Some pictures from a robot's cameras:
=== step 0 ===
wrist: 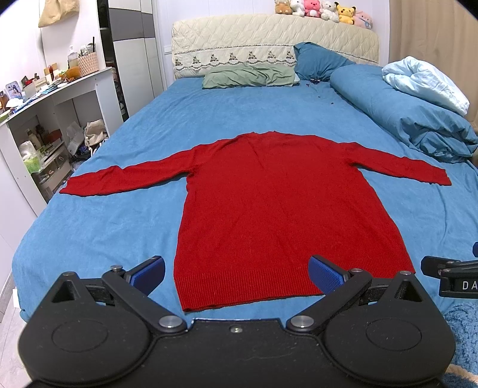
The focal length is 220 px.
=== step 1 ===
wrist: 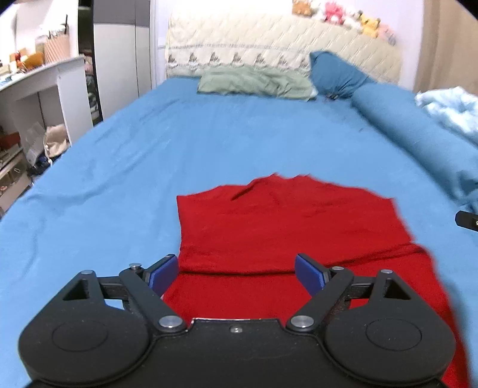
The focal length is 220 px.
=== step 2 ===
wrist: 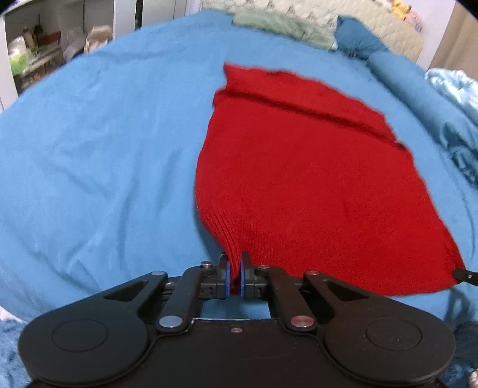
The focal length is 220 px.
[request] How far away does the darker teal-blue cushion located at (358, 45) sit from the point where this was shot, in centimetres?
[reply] 104.6 centimetres
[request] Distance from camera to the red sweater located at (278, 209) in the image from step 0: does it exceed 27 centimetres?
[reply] yes
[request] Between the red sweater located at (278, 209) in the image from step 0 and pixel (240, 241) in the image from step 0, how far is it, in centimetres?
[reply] 10.3 centimetres
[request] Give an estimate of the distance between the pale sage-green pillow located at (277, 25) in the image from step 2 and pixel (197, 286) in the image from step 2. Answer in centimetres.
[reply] 140.9 centimetres
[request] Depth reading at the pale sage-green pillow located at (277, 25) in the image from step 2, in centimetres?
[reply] 94.7 centimetres
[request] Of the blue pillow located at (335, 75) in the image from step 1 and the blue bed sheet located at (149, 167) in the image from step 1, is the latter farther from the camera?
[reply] no
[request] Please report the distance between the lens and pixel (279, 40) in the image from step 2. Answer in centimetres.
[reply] 84.9 centimetres
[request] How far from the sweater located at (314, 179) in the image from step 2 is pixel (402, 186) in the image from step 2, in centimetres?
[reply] 17.7 centimetres
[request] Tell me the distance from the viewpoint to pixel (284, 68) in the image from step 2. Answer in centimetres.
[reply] 53.6 centimetres
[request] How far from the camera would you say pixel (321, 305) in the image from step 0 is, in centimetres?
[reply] 6.8 centimetres
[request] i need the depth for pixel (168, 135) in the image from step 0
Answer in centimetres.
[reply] 75.2 centimetres
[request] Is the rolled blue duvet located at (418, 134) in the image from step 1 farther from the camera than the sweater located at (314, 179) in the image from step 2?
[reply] yes
